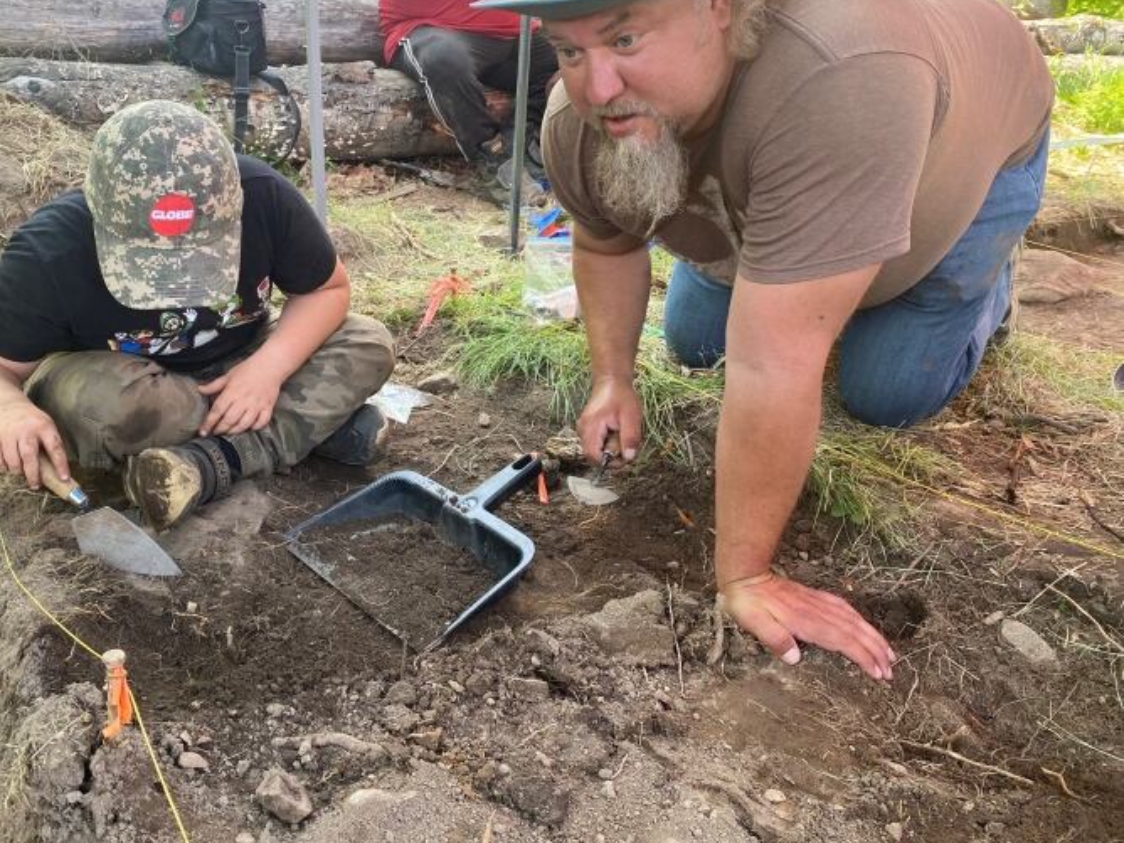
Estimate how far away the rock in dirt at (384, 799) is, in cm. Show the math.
Opposite edges: (344, 799), (415, 793)
Real size ≈ 10.2 cm
Size in pixels = sqrt((415 - 344)^2 + (799 - 793)^2) = 71 px
Focal length ≈ 930 px
Depth = focal length * real size / size in pixels = 930 * 10.2 / 71 = 133.6 cm
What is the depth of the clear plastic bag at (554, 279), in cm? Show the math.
Opposite edges: (550, 238), (550, 320)
Real size ≈ 29.6 cm
Size in pixels = 320 - 238 = 82 px
Depth = focal length * real size / size in pixels = 930 * 29.6 / 82 = 335.7 cm
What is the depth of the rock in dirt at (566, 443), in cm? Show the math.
Opposite edges: (543, 448), (582, 448)
Real size ≈ 9.9 cm
Size in pixels = 582 - 543 = 39 px
Depth = focal length * real size / size in pixels = 930 * 9.9 / 39 = 236.1 cm
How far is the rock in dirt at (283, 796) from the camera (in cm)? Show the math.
Opposite edges: (258, 783), (312, 813)
Real size ≈ 8.7 cm
Size in pixels = sqrt((312 - 258)^2 + (813 - 783)^2) = 62 px
Depth = focal length * real size / size in pixels = 930 * 8.7 / 62 = 130.5 cm
